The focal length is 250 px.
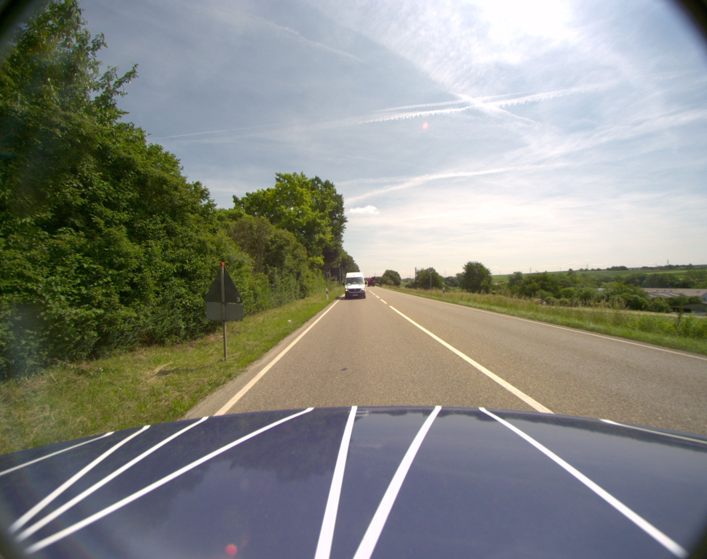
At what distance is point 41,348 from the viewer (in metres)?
4.26

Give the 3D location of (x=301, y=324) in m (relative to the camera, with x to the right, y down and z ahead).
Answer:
(-2.13, 1.68, 9.85)

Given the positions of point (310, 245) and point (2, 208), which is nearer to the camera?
point (2, 208)

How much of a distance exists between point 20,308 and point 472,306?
55.1 ft

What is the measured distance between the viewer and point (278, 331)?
28.3 ft

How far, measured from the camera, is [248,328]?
9.59m

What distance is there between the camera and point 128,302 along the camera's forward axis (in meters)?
6.03

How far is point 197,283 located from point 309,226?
2522cm

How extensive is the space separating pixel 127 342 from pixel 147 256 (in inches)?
84.4

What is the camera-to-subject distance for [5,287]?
145 inches

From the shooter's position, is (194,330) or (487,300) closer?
(194,330)

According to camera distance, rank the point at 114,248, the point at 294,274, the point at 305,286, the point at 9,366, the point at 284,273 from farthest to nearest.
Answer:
the point at 305,286
the point at 294,274
the point at 284,273
the point at 114,248
the point at 9,366

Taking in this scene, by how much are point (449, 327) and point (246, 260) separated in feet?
28.6

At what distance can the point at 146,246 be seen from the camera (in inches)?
248

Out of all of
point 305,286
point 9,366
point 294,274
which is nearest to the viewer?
point 9,366

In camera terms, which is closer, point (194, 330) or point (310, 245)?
point (194, 330)

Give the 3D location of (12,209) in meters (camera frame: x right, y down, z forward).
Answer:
(-5.72, -1.22, 4.14)

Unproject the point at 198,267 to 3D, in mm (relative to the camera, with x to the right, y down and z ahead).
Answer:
(-5097, -480, 8098)

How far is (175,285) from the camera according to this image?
758 centimetres

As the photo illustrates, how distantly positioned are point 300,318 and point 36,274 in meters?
8.06

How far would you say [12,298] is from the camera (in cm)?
397

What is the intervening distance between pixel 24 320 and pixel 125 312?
1.99 m

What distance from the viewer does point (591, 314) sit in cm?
976
